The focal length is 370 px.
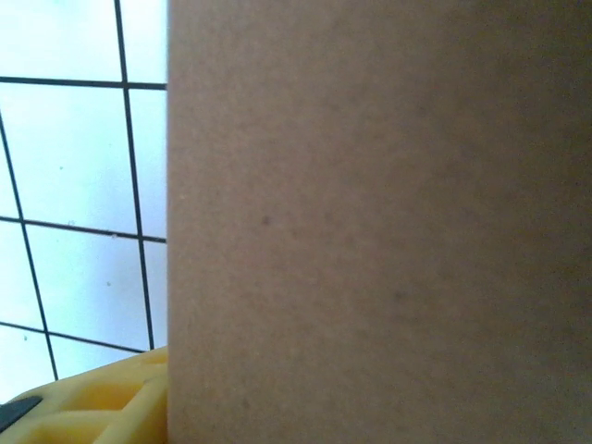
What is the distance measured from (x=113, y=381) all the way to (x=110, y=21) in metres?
0.215

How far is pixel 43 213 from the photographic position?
0.266m

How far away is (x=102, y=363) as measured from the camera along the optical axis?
30.5 centimetres

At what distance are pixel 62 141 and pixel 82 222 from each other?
0.057 meters

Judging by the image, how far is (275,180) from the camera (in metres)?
0.053

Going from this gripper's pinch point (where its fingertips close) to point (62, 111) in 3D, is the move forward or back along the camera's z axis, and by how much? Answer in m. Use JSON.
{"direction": "forward", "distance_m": 0.141}

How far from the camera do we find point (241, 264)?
5.6 centimetres

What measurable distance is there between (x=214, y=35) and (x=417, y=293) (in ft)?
0.152

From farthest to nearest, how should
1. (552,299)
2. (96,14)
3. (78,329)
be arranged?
1. (78,329)
2. (96,14)
3. (552,299)

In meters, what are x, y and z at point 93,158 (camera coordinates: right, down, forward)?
(-0.133, -0.044, 0.242)

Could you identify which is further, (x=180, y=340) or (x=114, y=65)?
(x=114, y=65)

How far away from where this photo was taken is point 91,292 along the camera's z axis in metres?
0.281

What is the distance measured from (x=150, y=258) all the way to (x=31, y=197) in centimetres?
9.9

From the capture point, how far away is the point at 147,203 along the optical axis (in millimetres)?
244

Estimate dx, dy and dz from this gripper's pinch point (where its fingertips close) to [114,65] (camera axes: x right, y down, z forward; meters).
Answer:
(-0.109, -0.129, 0.124)

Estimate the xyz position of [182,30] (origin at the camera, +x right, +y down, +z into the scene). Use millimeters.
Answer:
(-16, -28, 52)

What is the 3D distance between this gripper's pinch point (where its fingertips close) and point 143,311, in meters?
0.217

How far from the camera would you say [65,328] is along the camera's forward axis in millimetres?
300

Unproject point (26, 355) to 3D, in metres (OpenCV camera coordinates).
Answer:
(-0.238, 0.117, 0.322)

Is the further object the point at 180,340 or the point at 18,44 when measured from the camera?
the point at 18,44

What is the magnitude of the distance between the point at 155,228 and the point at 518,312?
235 mm

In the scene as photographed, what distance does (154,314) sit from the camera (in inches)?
10.80

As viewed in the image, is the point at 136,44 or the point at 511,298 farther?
the point at 136,44

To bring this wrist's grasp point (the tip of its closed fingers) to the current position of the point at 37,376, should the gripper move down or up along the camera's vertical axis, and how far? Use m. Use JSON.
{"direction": "down", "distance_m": 0.104}

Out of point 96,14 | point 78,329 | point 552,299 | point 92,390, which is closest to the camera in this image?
point 552,299

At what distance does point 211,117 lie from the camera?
5.4cm
